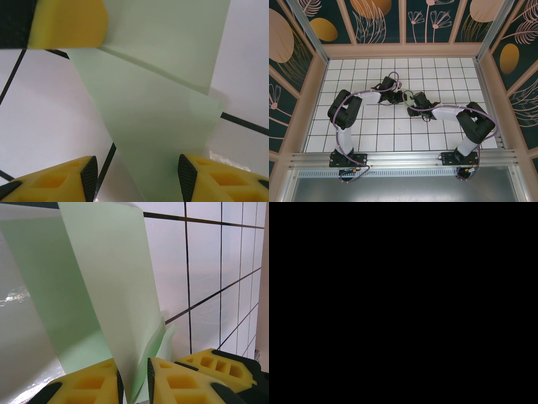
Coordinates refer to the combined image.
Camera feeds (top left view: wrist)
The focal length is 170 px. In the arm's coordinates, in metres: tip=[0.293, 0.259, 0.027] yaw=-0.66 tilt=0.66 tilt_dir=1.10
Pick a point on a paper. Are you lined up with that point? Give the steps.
Paper: at (159, 117)
Where the gripper would land if lowered straight down: (141, 160)
Error right in the image ≈ 0.013 m
Error up in the image ≈ 0.027 m
Image right, in the arm's axes = (cos(yaw), sin(yaw)) = (cos(-0.66), sin(-0.66)) = (0.790, -0.613)
Image up, in the arm's axes = (-sin(yaw), cos(yaw)) = (0.613, 0.790)
Move = error right * image right + error up * image up = 0.013 * (0.790, -0.613) + 0.027 * (0.613, 0.790) = (0.027, 0.013) m
Target = tip + move = (0.293, 0.259) + (0.027, 0.013) = (0.320, 0.272) m
Length of the move = sqrt(0.027^2 + 0.013^2) = 0.030 m
Lined up (within 0.02 m)? 0.030 >= 0.02, so no
